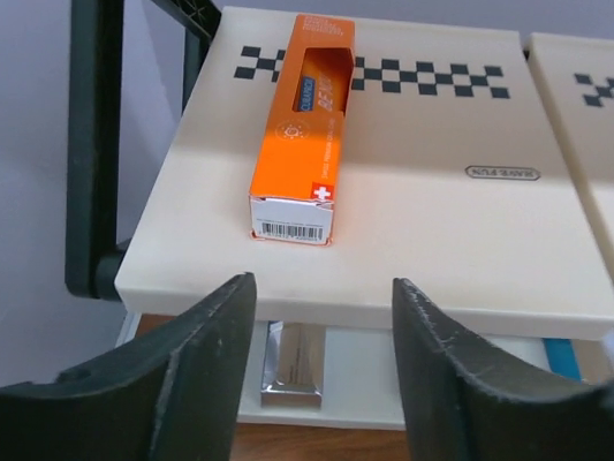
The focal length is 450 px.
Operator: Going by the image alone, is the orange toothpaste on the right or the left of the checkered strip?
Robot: Left.
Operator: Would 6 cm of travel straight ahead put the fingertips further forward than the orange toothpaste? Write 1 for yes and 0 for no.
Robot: 0
